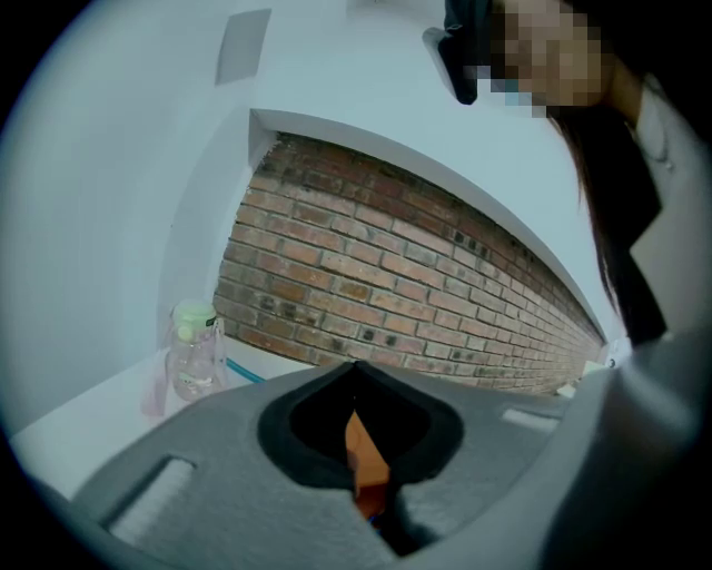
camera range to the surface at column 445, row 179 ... 422 mm
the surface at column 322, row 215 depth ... 479 mm
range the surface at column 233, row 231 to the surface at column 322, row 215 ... 286 mm
